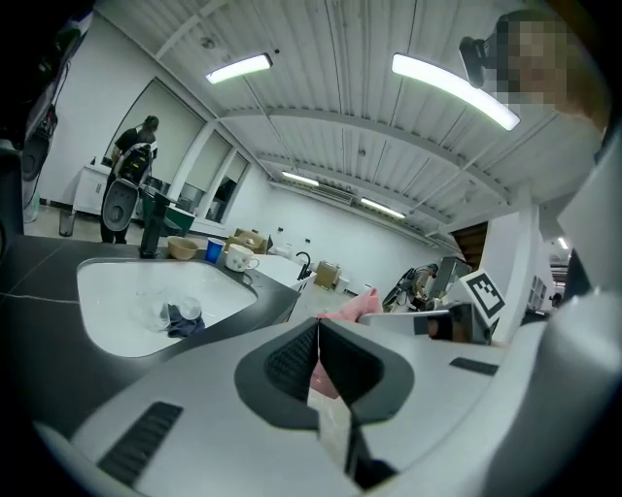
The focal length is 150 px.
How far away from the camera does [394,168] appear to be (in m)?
2.456

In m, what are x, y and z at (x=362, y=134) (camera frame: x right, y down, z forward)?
(0.830, -1.867, 2.007)

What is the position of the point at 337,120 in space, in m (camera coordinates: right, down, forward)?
(0.371, -1.880, 1.768)

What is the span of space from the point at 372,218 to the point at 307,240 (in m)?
2.314

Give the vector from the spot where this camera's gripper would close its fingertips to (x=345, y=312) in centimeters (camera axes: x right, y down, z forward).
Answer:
(3.3, 2.9, 6.3)

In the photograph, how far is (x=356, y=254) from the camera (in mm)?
4810

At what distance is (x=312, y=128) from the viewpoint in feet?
7.601

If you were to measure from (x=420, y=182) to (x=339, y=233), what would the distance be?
2919mm

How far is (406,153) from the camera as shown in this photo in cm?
195.2

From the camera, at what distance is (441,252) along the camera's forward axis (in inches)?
163.36

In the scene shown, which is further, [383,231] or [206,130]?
[383,231]

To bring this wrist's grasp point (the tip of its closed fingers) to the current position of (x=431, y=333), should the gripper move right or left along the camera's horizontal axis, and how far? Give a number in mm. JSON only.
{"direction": "right", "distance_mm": 113}

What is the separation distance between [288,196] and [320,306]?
4096mm

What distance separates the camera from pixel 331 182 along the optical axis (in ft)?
13.710

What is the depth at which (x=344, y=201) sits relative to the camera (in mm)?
4523

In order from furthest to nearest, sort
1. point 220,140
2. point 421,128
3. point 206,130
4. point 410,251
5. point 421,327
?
1. point 410,251
2. point 220,140
3. point 206,130
4. point 421,128
5. point 421,327

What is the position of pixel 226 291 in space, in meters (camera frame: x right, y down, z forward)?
(-0.259, 0.136, 0.396)

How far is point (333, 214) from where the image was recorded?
499.2 cm

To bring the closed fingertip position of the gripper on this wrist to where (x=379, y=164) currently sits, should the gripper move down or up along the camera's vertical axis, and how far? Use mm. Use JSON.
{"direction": "up", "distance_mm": 1709}

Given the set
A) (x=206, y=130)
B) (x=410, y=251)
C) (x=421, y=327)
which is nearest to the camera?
(x=421, y=327)

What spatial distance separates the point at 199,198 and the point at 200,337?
177.87 inches

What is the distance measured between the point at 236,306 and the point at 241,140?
4569 millimetres

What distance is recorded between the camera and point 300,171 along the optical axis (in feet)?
13.369

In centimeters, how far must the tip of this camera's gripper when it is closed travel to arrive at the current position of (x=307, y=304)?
289.8

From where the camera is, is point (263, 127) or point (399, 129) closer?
point (399, 129)

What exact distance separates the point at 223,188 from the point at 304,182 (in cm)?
260.4
